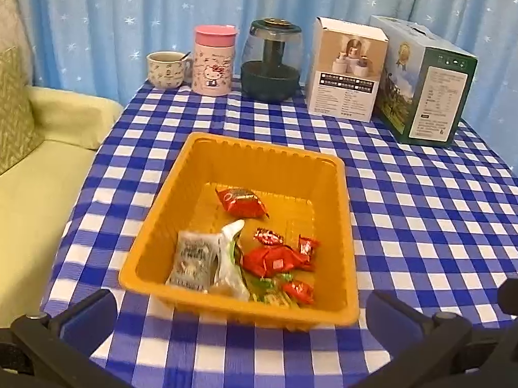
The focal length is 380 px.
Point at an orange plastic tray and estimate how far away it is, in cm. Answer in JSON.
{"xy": [201, 163], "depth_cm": 52.1}
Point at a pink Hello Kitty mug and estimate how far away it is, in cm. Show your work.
Location: (213, 60)
Endpoints: (193, 59), (232, 62)
Apparent size = √((232 − 193)² + (62 − 59)²) = 39 px
True size ≈ 8.2 cm
Distance = focal length × true size / apparent size = 380 × 8.2 / 39 = 79.9 cm
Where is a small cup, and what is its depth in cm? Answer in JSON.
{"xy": [167, 69], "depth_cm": 75.4}
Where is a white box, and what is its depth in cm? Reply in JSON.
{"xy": [347, 68], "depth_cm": 69.3}
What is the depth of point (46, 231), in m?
0.88
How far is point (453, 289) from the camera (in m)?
0.42
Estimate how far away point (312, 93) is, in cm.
73.6
